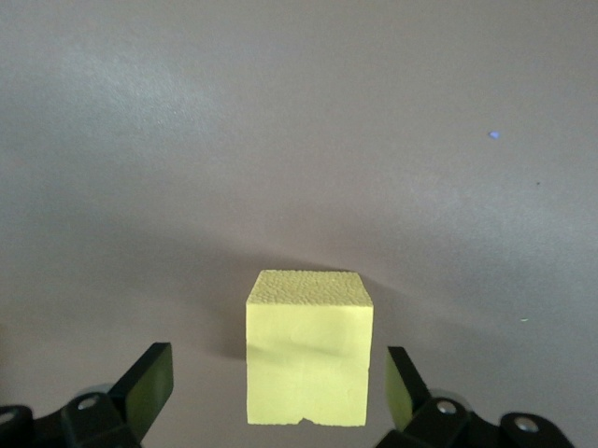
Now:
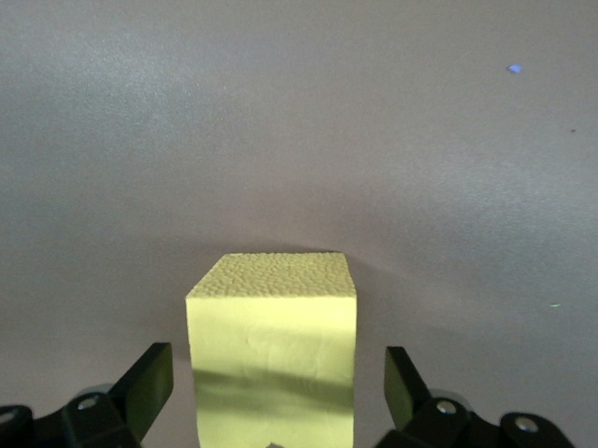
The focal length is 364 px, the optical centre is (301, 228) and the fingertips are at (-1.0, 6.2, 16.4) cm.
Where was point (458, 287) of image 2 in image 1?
[447, 302]
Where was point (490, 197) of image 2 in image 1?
[474, 232]
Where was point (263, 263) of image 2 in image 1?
[295, 279]
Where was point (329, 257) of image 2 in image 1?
[346, 275]
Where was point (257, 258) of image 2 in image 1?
[289, 274]
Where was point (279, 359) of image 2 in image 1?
[313, 353]
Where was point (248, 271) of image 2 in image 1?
[285, 284]
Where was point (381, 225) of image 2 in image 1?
[388, 251]
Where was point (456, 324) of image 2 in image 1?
[446, 333]
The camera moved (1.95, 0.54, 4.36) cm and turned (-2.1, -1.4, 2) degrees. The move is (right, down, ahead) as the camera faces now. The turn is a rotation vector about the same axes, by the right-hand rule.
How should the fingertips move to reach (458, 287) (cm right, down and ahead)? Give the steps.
Same point in image 1: (447, 302)
Lens distortion: small
Corrected for the turn = (447, 302) rotated by (2.1, 1.4, -2) degrees = (459, 284)
Shift in y = 284 − 287 = -3 px, too small to triangulate
Depth by eye ≈ 18.1 cm
Right of the camera = (x − centre x) × depth ÷ focal length = (458 − 301) × 18.1 ÷ 364 = 7.8 cm
Down from the camera = (y − centre y) × depth ÷ focal length = (287 − 228) × 18.1 ÷ 364 = 2.9 cm
From the fingertips = (right, down, depth) − fingertips = (7.8, 2.9, 18.1) − (-1.0, 6.2, 16.4) = (8.8, -3.3, 1.7) cm
Between the fingers? no
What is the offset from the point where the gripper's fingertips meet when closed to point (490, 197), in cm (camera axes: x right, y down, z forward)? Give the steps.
Same point in image 1: (474, 232)
Lens distortion: small
Corrected for the turn = (474, 232) rotated by (2.1, 1.4, -2) degrees = (485, 212)
Shift in y = 212 − 197 = 15 px
Pixels from centre = 212 − 228 = -16 px
Depth = (focal length × move down − pixels from centre × move ahead) ÷ shift = (364 × 0.54 − (-16) × 4.36) ÷ 15 = (196.56 − (-69.76)) ÷ 15 = 266.32 ÷ 15 = 17.8 cm
Right of the camera = (x − centre x) × depth ÷ focal length = (490 − 301) × 17.8 ÷ 364 = 9.2 cm
Down from the camera = (y − centre y) × depth ÷ focal length = (197 − 228) × 17.8 ÷ 364 = -1.5 cm
From the fingertips = (right, down, depth) − fingertips = (9.2, -1.5, 17.8) − (-1.0, 6.2, 16.4) = (10.2, -7.7, 1.4) cm
Between the fingers? no
